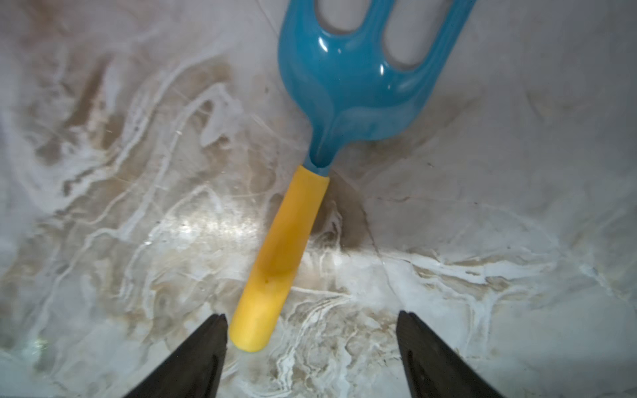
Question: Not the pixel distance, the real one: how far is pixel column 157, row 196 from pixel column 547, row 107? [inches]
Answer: 8.1 inches

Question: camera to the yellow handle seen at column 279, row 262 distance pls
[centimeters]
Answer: 10.9 centimeters

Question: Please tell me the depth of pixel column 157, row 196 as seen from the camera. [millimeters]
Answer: 124 millimeters

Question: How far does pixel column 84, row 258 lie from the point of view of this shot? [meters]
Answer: 0.135 meters

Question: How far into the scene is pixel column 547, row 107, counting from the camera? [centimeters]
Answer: 10.9 centimeters

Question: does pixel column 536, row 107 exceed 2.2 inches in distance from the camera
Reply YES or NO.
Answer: YES

